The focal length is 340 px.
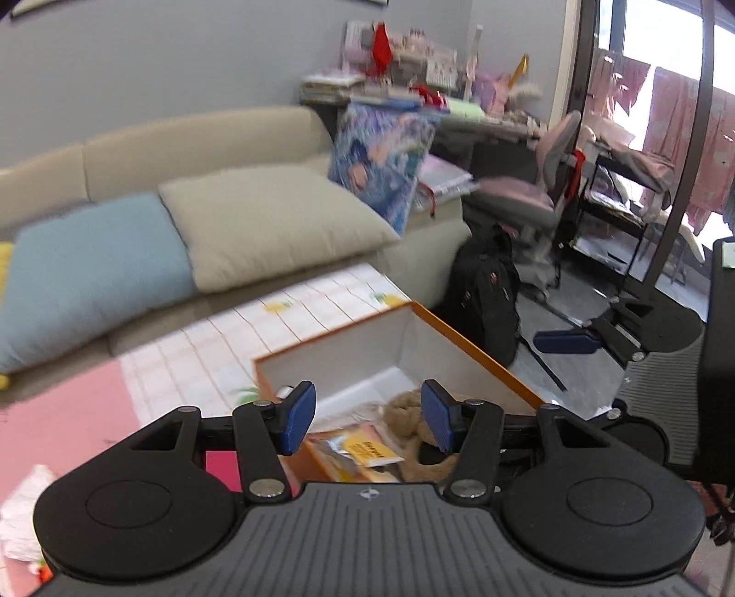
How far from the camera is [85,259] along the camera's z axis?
1.445 ft

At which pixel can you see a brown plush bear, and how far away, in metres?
[407, 411], 0.331 metres

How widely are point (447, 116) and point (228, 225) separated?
86.1 centimetres

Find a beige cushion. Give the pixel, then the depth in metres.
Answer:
[271, 221], 0.608 metres

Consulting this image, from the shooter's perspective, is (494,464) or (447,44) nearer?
(494,464)

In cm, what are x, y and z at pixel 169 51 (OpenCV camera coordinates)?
(-73.8, -94.8, 83.9)

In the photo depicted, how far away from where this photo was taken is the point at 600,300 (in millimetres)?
1543

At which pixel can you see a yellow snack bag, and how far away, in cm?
(368, 448), 30.4 cm

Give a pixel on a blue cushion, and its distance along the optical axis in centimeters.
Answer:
[92, 271], 43.0 centimeters

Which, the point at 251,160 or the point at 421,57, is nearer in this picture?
the point at 251,160

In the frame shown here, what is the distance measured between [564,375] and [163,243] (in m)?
1.25

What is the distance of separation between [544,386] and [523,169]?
137.3cm

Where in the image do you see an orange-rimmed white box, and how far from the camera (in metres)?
[368,340], 0.410 metres

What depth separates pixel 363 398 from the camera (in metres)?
0.43

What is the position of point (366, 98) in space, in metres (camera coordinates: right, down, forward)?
(-0.009, -0.739, 1.055)

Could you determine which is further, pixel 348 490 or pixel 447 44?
pixel 447 44

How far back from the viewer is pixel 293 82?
1261mm

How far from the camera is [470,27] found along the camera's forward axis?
1.62m

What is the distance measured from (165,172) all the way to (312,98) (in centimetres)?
70.8

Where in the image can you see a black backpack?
(487, 285)

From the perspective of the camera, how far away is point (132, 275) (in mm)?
461

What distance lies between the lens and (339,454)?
296mm

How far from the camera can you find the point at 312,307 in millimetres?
571
